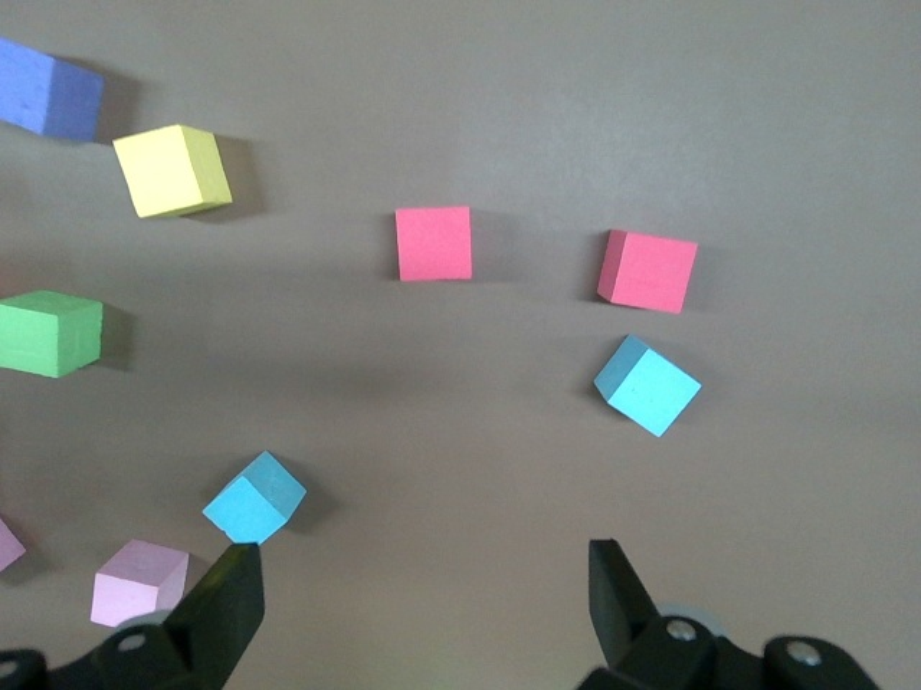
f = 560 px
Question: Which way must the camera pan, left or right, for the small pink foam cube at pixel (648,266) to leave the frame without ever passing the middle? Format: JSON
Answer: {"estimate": "left"}

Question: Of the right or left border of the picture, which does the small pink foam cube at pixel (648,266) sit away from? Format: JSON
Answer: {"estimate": "left"}

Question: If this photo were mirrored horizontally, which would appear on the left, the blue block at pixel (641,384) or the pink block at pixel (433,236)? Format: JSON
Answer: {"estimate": "the blue block"}

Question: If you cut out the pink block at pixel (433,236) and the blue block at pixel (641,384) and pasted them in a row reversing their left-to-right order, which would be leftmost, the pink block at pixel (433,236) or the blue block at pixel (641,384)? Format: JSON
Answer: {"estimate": "the blue block"}

